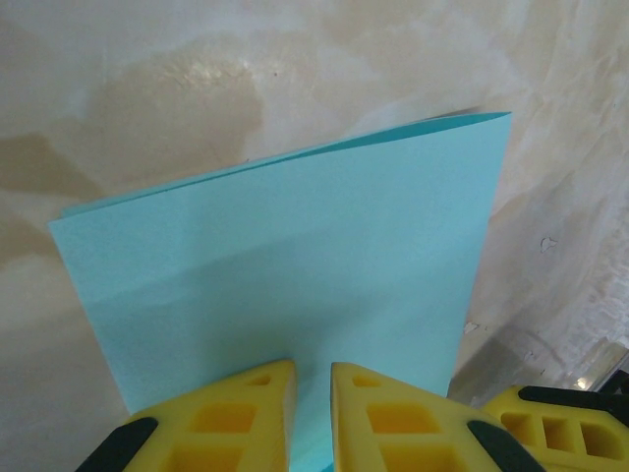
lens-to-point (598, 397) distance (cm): 13
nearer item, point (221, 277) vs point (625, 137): point (221, 277)
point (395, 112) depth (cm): 8
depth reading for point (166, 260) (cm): 6
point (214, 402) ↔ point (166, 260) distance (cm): 3
